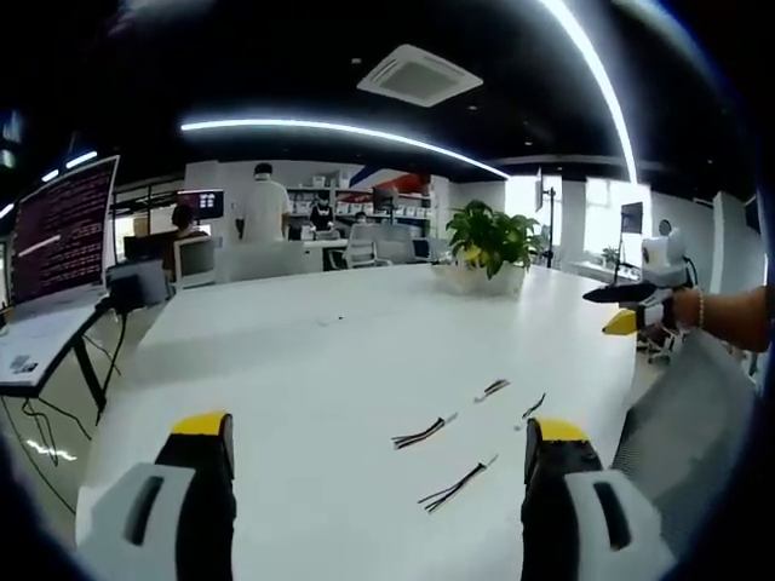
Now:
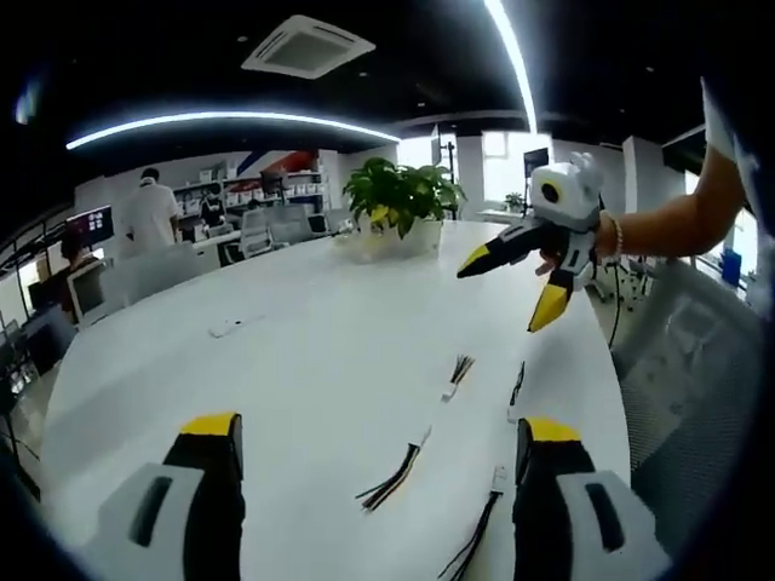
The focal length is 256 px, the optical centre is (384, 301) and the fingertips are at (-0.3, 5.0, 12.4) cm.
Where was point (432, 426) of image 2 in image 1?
[458, 413]
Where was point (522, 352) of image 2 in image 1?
[550, 386]
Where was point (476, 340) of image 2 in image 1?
[519, 370]
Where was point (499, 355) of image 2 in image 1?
[532, 384]
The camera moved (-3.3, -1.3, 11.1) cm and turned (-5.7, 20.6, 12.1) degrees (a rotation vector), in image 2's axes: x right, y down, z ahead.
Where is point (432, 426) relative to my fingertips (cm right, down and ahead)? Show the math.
In image 1: (458, 413)
Lens distortion: small
Corrected for the turn = (458, 413) rotated by (5.7, -20.6, -12.1) degrees = (381, 372)
Parallax in y = 372 - 426 = -54 px
Pixels from centre = 372 - 301 = 71 px
Depth = (focal length * move down - pixels from centre * move ahead) / parallax = (256 * (-1.3) - 71 * 11.1) / (-54) = (-332.8 - 788.1) / (-54) = -1120.9 / (-54) = 20.8 cm
Right of the camera: about 4.3 cm
Down from the camera: about 11.4 cm
Offset = (right, down, depth) - fingertips = (4.3, 11.4, 20.8) - (-0.3, 5.0, 12.4) = (4.6, 6.4, 8.4) cm
If I closed now, would that point be between the fingertips? no
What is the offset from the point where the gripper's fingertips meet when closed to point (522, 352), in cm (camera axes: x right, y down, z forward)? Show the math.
In image 1: (550, 386)
Lens distortion: too large to triangulate
Depth: about 29.6 cm
Right of the camera: about 18.2 cm
Down from the camera: about 6.8 cm
Offset = (right, down, depth) - fingertips = (18.2, 6.8, 29.6) - (-0.3, 5.0, 12.4) = (18.5, 1.8, 17.2) cm
If I closed now, would that point be between the fingertips? no
